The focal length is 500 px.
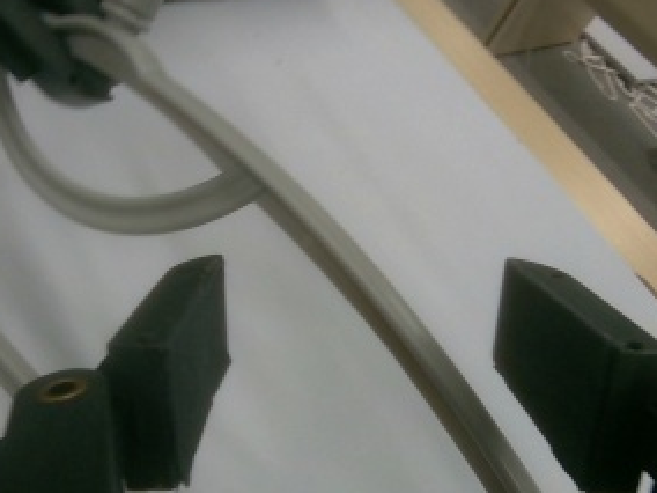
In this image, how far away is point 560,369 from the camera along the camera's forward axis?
8.1 cm

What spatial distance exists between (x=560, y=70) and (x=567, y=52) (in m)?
0.162

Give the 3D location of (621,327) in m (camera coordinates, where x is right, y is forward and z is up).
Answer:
(0.044, 0.075, -0.012)

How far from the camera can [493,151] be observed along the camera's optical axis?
0.395 metres

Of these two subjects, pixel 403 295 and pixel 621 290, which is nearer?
pixel 403 295

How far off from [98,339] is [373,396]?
13.6 cm

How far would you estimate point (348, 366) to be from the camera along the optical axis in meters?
0.258

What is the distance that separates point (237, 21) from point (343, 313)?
0.246m

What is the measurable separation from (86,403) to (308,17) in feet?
1.351

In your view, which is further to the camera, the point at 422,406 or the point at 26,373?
the point at 422,406

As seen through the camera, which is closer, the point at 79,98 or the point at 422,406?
the point at 79,98

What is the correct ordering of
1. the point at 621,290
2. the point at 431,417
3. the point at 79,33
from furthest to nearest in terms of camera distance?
the point at 621,290, the point at 431,417, the point at 79,33

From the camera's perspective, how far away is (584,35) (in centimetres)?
208.2

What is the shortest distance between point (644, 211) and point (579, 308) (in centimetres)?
178.1

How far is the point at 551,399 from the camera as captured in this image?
0.275 feet

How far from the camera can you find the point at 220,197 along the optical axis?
0.414 feet

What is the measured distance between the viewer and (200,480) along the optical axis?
20.8 centimetres

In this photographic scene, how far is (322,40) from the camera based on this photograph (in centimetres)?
40.5

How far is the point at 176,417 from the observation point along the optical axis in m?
0.069

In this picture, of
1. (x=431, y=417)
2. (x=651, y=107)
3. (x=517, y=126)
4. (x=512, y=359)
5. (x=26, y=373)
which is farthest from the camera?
(x=651, y=107)

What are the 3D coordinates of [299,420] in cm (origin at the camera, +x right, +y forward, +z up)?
(-1.4, 23.5, -8.2)

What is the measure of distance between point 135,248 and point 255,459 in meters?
0.121

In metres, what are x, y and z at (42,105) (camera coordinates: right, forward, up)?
(-0.165, 0.285, 0.081)
